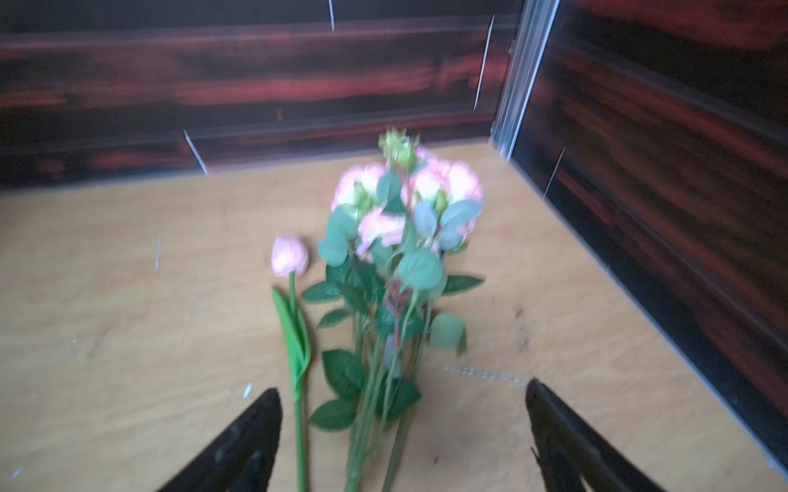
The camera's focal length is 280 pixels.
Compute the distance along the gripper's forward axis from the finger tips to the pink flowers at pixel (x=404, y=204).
0.170 m
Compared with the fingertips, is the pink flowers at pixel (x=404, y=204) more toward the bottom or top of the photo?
top
